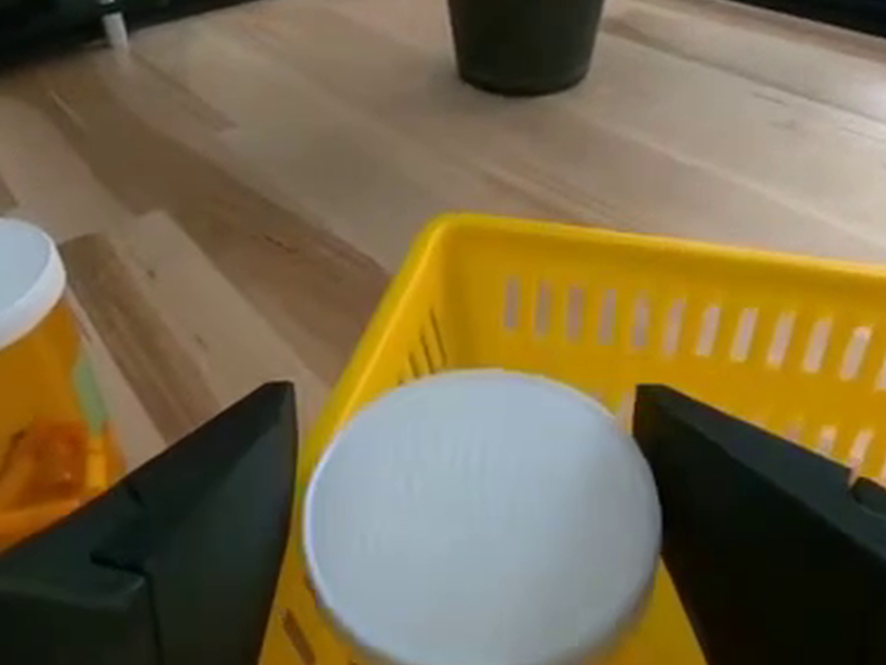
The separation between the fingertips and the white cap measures 0.021 m.
